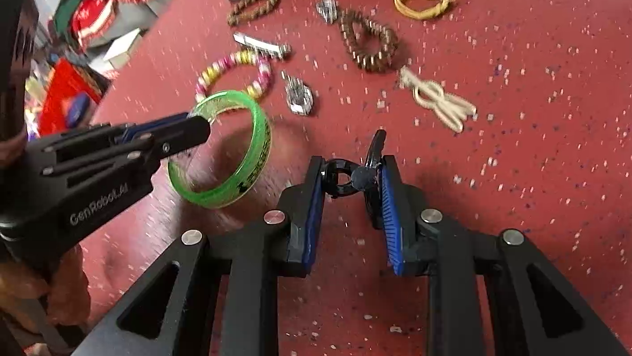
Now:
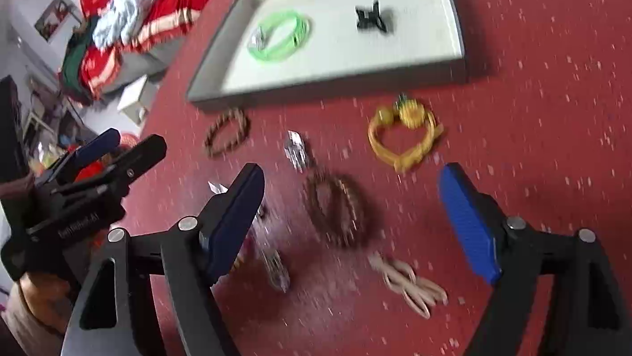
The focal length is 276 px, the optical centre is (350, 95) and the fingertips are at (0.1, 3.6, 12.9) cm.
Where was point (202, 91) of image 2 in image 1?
out of view
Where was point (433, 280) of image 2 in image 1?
[461, 96]
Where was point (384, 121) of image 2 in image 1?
out of view
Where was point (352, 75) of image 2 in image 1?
out of view
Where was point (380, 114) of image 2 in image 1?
out of view
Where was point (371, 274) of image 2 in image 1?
[400, 93]
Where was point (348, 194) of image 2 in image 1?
[379, 28]
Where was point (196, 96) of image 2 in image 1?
out of view
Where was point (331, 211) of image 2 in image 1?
[360, 46]
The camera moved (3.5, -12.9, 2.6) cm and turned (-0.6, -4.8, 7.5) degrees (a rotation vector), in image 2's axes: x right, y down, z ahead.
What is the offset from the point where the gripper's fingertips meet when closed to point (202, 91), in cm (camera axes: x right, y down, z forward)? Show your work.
In image 1: out of view, so can't triangulate
Depth ≈ 29.8 cm
Right of the camera ≈ -17.7 cm
Down from the camera ≈ -0.5 cm
Offset = (right, down, depth) − fingertips = (-17.7, -0.5, 29.8) − (0.1, 3.6, 12.9) = (-17.8, -4.1, 16.9) cm
Is that point where the fingertips would close? no
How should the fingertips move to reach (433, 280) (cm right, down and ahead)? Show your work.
In image 1: (461, 96)
Lens distortion: too large to triangulate
Depth ≈ 14.0 cm
Right of the camera ≈ 5.3 cm
Down from the camera ≈ 11.7 cm
Offset = (right, down, depth) − fingertips = (5.3, 11.7, 14.0) − (0.1, 3.6, 12.9) = (5.2, 8.1, 1.1) cm
Is that point where the fingertips would close? no
